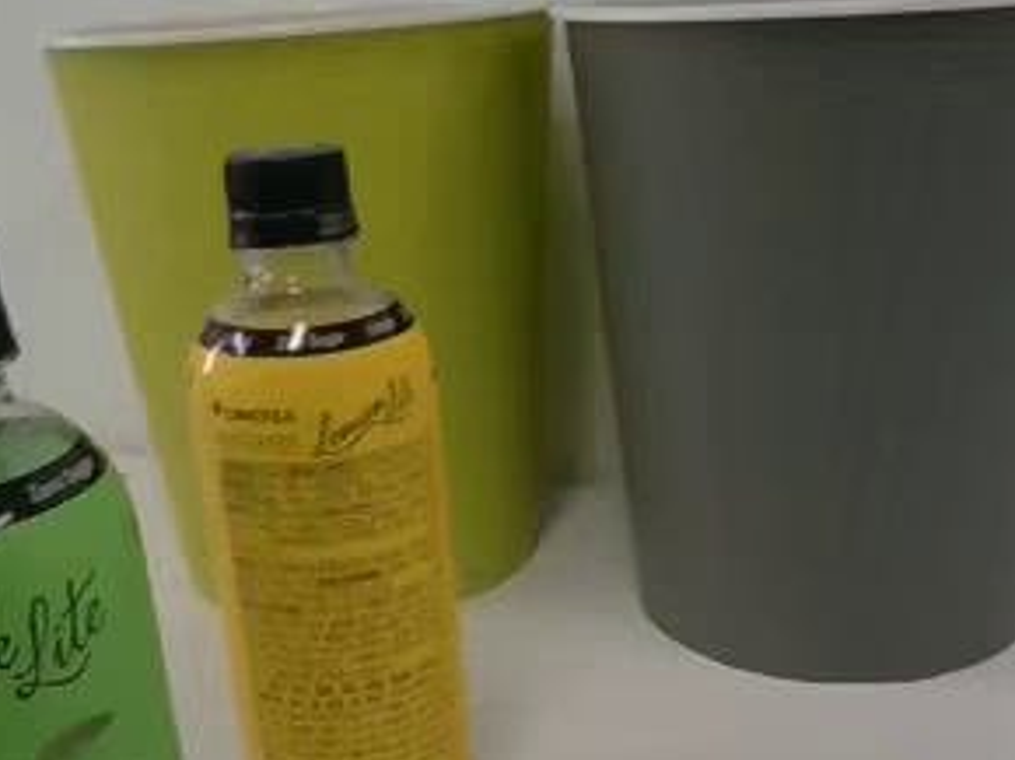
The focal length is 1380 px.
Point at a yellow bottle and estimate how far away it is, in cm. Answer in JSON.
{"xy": [313, 429], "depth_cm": 32.7}
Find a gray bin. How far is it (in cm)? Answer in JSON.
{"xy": [852, 320], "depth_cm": 43.0}
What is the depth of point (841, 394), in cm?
44.4
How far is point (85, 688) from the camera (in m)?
0.255
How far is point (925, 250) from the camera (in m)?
0.417
